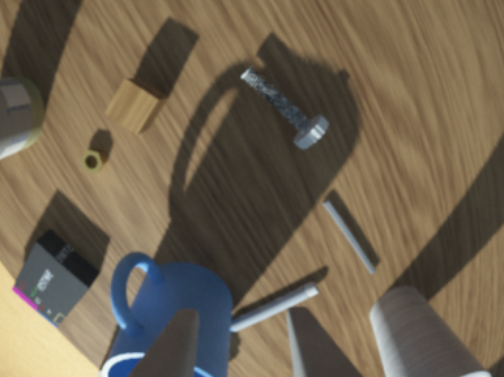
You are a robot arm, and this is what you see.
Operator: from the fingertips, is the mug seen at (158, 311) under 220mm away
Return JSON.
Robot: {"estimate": true}
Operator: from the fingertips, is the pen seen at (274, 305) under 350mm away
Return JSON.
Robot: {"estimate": true}
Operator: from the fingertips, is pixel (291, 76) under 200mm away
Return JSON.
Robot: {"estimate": true}
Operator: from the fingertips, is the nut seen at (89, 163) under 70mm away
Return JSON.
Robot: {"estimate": false}
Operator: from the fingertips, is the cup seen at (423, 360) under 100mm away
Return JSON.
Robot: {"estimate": false}
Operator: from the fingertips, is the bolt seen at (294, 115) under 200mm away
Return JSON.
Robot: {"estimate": true}
